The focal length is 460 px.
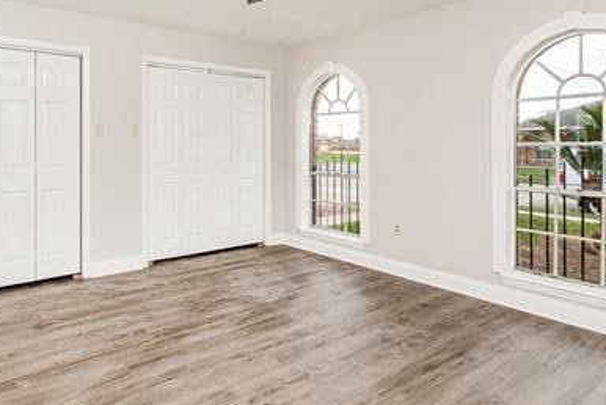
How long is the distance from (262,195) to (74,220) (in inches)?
89.8

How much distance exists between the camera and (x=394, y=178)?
4.71m

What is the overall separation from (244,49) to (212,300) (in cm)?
305

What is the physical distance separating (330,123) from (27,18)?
133 inches

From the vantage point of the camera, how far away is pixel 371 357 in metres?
2.96

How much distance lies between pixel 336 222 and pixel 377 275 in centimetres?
110

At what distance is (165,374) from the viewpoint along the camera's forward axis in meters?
2.66

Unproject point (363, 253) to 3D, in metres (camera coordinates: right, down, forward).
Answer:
(0.63, 0.53, 5.05)

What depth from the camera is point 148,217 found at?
4.75 metres

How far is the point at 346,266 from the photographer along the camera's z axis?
16.5 ft

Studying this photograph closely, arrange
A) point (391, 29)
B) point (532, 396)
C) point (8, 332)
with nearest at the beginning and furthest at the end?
point (532, 396) < point (8, 332) < point (391, 29)

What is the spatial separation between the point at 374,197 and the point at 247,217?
1647 mm

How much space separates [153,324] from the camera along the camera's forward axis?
3.35 m

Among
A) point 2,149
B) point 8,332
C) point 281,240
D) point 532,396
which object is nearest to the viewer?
point 532,396

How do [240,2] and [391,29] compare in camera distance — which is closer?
[240,2]

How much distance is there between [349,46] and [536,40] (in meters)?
1.96

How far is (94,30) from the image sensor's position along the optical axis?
13.6 ft

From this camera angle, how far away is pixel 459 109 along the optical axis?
4.11 meters

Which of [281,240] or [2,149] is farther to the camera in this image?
[281,240]

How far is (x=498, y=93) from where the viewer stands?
12.6 ft

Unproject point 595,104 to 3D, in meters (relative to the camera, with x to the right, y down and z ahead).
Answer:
(2.13, -0.73, 3.48)

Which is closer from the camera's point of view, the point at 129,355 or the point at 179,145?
the point at 129,355

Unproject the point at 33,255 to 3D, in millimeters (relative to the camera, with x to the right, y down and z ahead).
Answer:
(-2491, 479, 4078)
